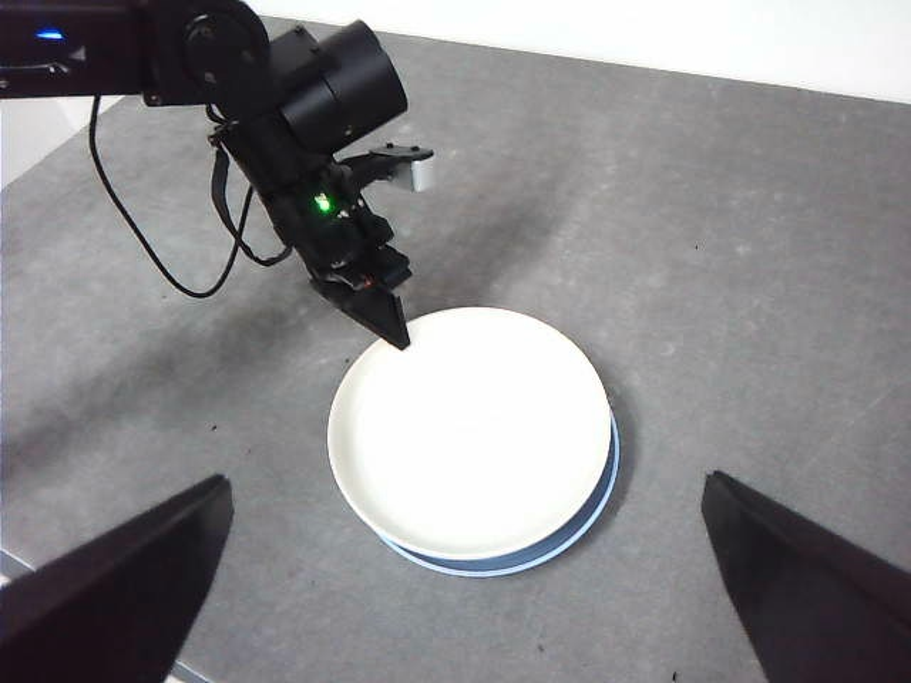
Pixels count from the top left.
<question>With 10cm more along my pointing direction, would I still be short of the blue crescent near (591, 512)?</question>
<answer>yes</answer>
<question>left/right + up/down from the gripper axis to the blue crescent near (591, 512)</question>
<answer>It's 0.085m right and 0.200m down.</answer>
